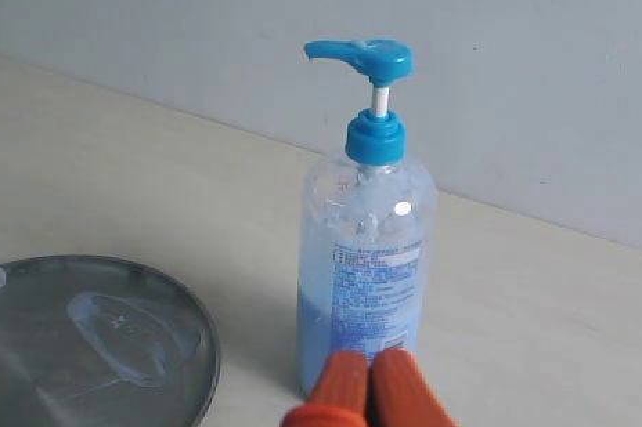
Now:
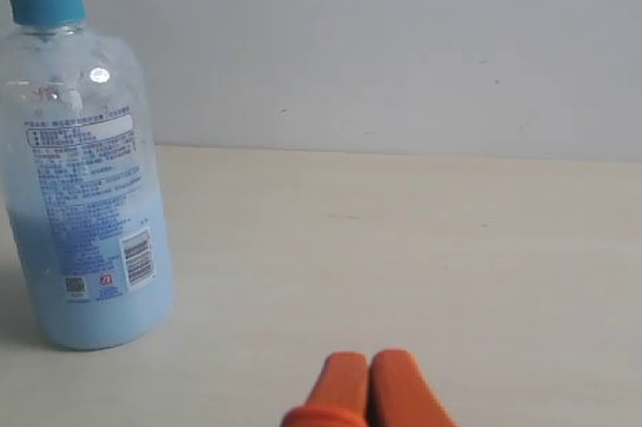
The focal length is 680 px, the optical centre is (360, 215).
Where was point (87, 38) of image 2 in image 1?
[401, 176]
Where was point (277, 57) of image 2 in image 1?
[549, 133]
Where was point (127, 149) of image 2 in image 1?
[409, 274]
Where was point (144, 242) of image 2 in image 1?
[401, 342]
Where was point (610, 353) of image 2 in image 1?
out of view
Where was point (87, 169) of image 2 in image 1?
[374, 287]
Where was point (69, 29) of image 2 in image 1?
[388, 168]
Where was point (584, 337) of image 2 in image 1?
out of view
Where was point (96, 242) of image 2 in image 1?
[363, 340]
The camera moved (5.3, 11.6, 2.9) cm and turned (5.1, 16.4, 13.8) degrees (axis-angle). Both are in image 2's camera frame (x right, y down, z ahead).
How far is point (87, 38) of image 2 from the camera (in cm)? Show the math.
Same point in image 1: (401, 176)
Lens distortion: small
With the camera's turn undone = (401, 176) rotated by (-5.1, -16.4, -13.8) degrees = (202, 251)
Disparity in y = 251 - 38 = 213 px
Pixels from centre = 251 - 215 = 36 px
Depth = (focal length * move down - pixels from centre * move ahead) / disparity = (680 * 11.6 - 36 * 2.9) / 213 = (7888 - 104.4) / 213 = 7783.6 / 213 = 36.5 cm
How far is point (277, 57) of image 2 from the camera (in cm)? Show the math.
Same point in image 1: (549, 133)
Lens distortion: small
With the camera's turn undone = (549, 133) rotated by (-5.1, -16.4, -13.8) degrees = (334, 177)
Disparity in y = 177 - 57 = 120 px
Pixels from centre = 177 - 215 = -38 px
Depth = (focal length * move down - pixels from centre * move ahead) / disparity = (680 * 11.6 - (-38) * 2.9) / 120 = (7888 - (-110.2)) / 120 = 7998.2 / 120 = 66.7 cm
